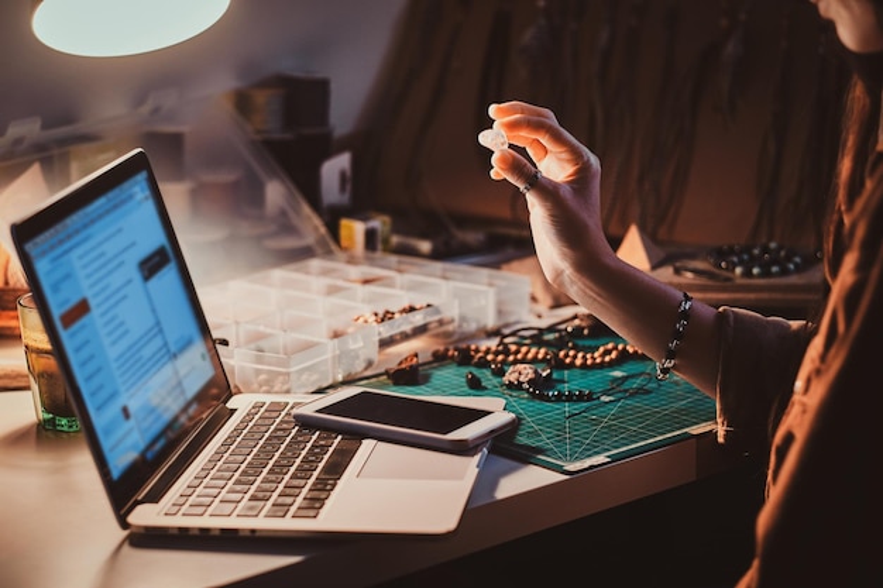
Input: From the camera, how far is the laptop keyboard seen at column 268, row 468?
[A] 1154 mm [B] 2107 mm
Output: [A]
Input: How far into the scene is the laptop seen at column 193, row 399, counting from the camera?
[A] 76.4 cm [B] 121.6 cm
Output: [B]
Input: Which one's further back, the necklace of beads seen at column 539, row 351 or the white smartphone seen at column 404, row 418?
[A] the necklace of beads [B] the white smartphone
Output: [A]
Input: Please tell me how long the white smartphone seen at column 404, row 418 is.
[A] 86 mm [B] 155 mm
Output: [B]
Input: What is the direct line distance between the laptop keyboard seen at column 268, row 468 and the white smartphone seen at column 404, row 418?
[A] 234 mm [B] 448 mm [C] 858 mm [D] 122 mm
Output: [D]
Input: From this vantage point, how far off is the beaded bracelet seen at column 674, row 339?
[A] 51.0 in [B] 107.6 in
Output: [A]
